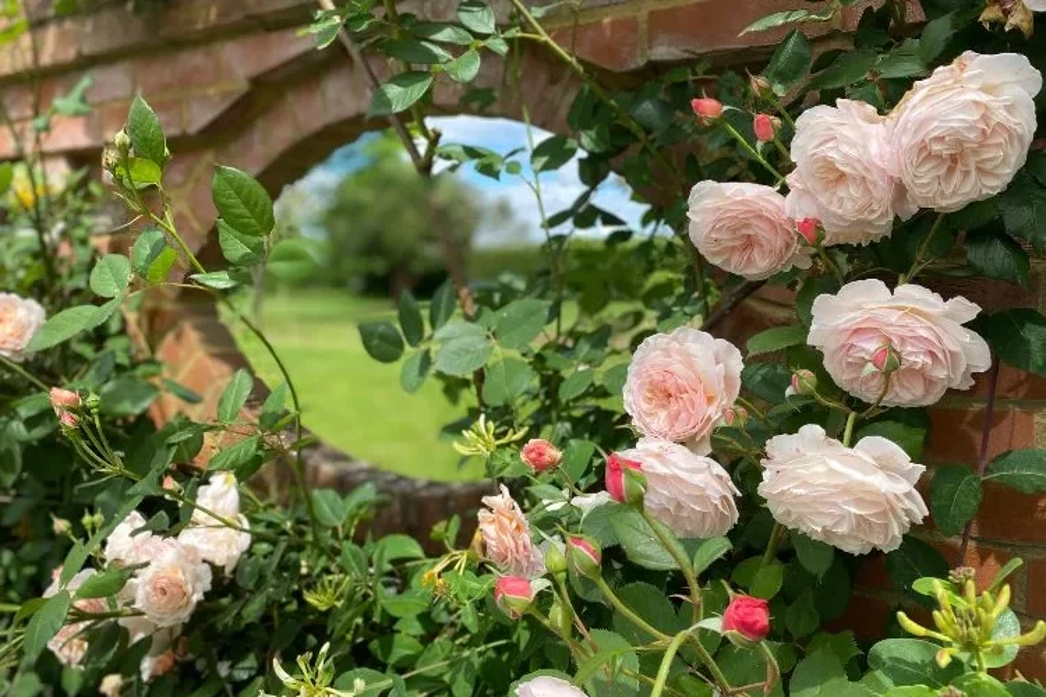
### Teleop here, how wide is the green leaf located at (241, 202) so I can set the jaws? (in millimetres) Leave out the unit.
31

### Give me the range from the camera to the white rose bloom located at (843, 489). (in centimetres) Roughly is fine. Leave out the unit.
78

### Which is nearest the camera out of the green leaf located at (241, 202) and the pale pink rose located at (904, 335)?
pale pink rose

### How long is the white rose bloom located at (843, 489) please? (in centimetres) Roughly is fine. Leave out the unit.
9

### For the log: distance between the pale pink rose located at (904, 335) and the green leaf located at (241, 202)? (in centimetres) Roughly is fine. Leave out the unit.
40

